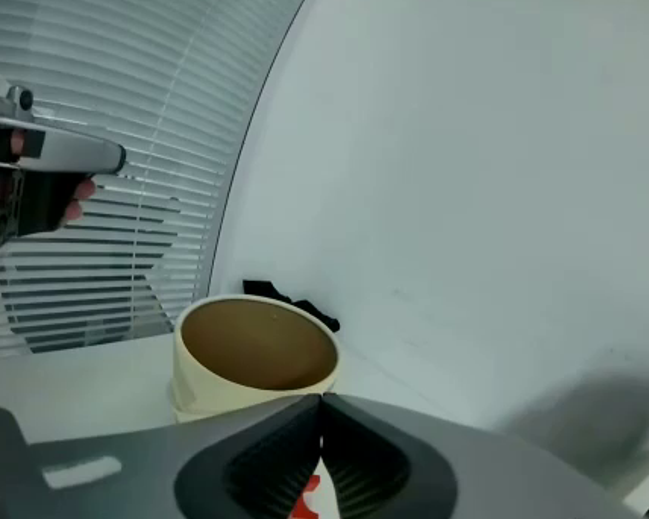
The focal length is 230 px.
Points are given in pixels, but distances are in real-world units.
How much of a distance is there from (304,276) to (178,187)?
42.9 cm

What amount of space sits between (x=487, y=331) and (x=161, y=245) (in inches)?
27.58

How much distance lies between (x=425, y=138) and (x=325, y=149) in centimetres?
26.4

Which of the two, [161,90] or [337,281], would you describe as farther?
[337,281]

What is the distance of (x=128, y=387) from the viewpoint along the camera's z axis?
259 millimetres

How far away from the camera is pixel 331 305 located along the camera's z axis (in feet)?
2.130

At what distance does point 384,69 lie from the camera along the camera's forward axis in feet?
1.877

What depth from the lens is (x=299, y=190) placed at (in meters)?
0.588

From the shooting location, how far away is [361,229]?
60.6cm

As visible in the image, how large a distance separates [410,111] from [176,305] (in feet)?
2.449

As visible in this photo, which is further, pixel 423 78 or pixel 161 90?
pixel 423 78

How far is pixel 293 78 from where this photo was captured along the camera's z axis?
1.428ft

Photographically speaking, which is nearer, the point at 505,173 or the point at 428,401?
the point at 505,173

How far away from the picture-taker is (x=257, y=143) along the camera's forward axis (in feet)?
1.429

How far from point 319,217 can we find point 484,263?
45.3cm

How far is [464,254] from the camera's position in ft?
1.523

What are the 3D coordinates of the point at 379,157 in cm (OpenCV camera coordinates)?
(14.7, -27.4, 58.2)

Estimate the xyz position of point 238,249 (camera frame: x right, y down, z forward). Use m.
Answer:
(-0.192, -0.024, 0.496)

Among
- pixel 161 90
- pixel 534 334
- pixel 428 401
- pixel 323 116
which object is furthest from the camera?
pixel 323 116

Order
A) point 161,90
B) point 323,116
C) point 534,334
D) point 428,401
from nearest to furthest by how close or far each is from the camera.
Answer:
point 161,90 < point 534,334 < point 428,401 < point 323,116

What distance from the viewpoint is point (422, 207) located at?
521 millimetres

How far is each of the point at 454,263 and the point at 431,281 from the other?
0.066 meters

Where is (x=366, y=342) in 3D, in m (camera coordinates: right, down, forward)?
(0.113, 0.221, 0.586)
